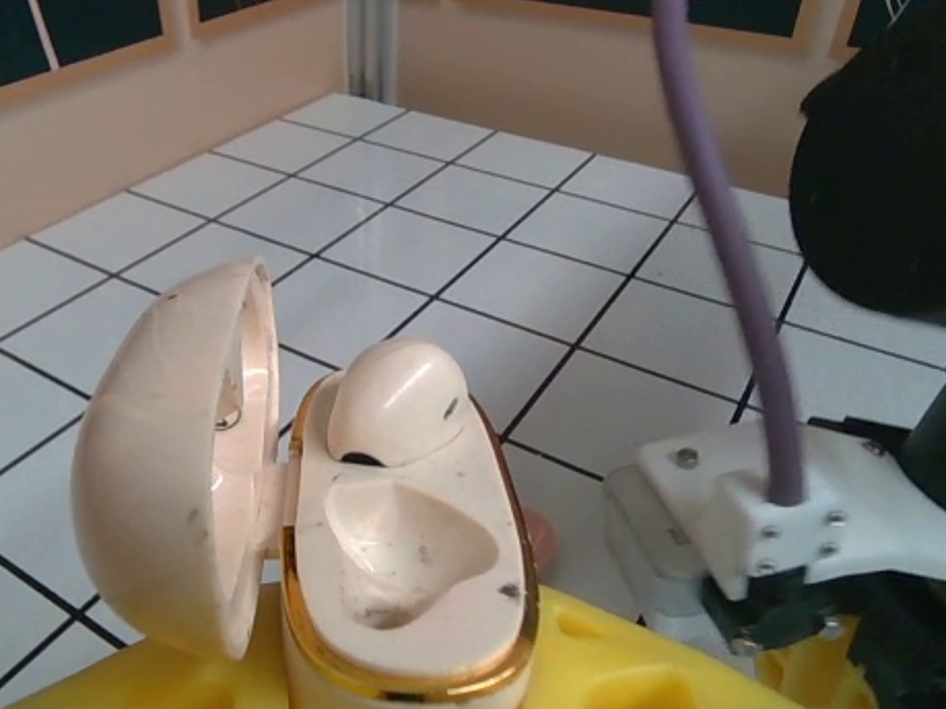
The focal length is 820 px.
Tap the lid on its left side, camera view. Does the lid end up farther or closer, relative to the earbud seen at (404, 402)? closer
If you reflected this image in a mirror held along its bottom edge, would the reflection show the lid to the right or left of the earbud seen at (404, 402)? left
